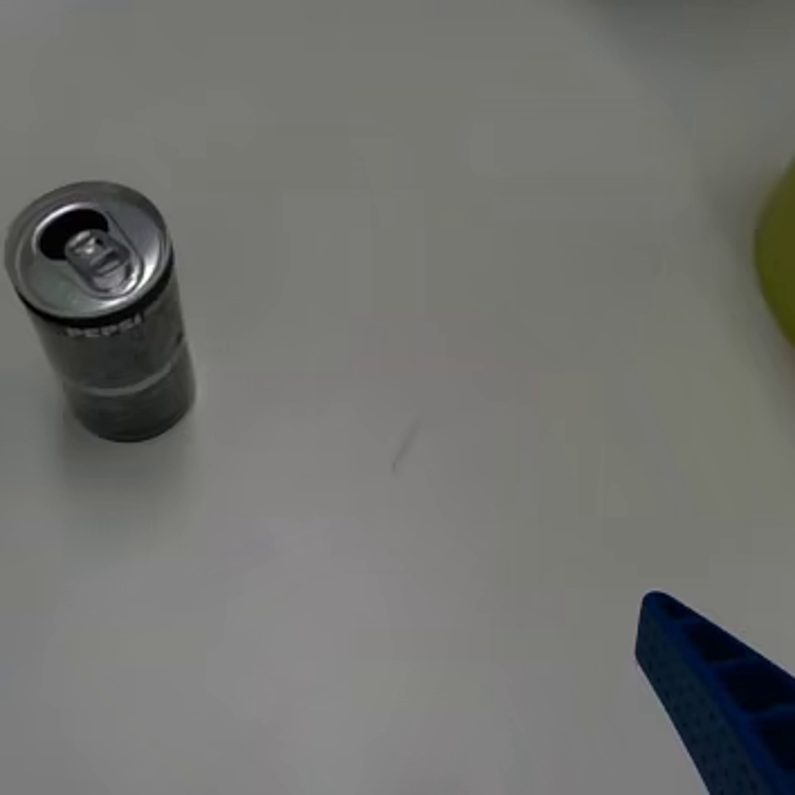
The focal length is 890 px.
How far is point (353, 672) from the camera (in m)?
0.321
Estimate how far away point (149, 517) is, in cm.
34.3
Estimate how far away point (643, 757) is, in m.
0.312
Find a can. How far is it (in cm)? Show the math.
Pixel: (99, 286)
Edge pixels: (42, 342), (176, 279)
Span in the image = √((176 - 42)² + (342 - 279)²) = 148 px
Physical span ≈ 4.9 cm
Depth = focal length × physical span / span in the image = 890 × 4.9 / 148 = 29.5 cm
